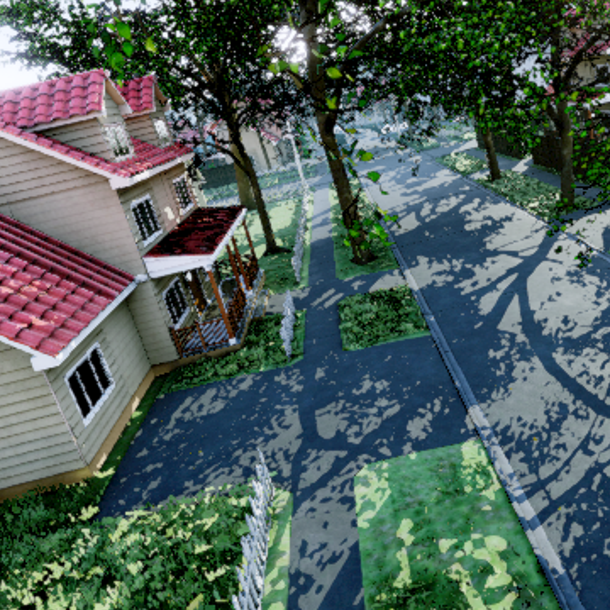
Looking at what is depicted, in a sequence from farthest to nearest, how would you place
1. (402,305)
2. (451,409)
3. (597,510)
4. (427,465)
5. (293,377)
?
(402,305) > (293,377) > (451,409) > (427,465) > (597,510)

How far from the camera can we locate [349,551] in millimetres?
9812

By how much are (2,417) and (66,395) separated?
132 cm

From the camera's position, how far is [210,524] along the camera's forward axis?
36.9 feet

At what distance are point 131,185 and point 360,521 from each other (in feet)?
41.3

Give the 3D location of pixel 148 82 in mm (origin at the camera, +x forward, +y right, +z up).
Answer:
(21352, -5907, 8672)

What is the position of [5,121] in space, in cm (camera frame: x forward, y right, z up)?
(1653, -835, 533)

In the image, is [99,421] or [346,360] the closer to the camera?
[99,421]

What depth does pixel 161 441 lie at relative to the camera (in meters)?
14.9

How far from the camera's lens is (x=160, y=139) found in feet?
71.3

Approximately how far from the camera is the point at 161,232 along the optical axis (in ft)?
64.4

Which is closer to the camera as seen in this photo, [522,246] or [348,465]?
[348,465]

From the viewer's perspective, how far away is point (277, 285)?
24.5 m

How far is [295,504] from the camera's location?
11.3 meters

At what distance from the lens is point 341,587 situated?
9.25m

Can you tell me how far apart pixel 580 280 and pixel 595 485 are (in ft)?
30.7

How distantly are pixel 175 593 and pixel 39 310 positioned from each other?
730 centimetres

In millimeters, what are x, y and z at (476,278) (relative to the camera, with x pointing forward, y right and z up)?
(19410, 6438, 994)

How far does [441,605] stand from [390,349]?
8.39 m

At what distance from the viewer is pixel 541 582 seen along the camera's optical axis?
8176mm

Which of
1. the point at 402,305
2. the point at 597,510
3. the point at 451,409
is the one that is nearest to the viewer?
the point at 597,510

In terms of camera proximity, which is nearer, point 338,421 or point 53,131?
point 338,421

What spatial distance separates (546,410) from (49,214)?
48.3ft
